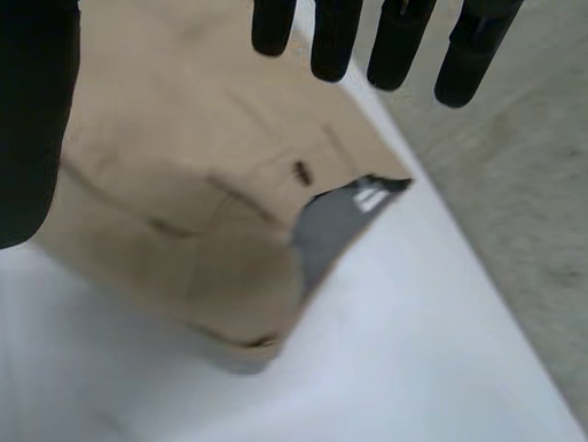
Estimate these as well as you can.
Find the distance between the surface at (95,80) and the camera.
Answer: 23.0 centimeters, roughly.
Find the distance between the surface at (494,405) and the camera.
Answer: 37.6 centimeters, roughly.
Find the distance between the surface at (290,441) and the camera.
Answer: 20.4 centimeters, roughly.
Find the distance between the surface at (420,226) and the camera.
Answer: 49.2 centimeters, roughly.
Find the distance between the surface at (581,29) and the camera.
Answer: 53.1 centimeters, roughly.
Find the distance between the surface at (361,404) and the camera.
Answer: 25.3 centimeters, roughly.
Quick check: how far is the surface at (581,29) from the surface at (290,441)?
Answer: My estimate is 56.2 centimeters.
